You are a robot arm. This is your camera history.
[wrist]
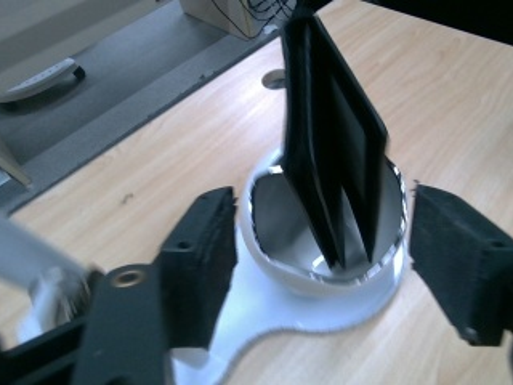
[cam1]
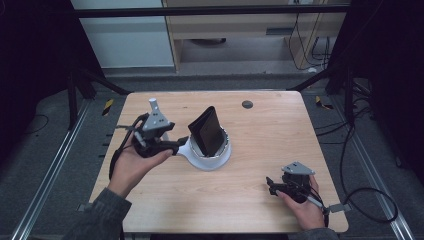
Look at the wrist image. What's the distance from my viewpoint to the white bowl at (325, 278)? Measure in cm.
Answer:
approx. 23.6 centimeters
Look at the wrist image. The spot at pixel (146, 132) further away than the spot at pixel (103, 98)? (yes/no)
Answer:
no
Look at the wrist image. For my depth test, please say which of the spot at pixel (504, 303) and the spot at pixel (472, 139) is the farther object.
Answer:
the spot at pixel (472, 139)
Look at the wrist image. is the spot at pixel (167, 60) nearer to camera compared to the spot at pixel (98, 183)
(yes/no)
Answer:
no
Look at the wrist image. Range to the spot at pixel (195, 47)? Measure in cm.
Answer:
approx. 162.5 centimeters
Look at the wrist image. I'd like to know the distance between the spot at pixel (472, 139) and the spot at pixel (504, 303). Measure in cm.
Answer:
approx. 37.9 centimeters
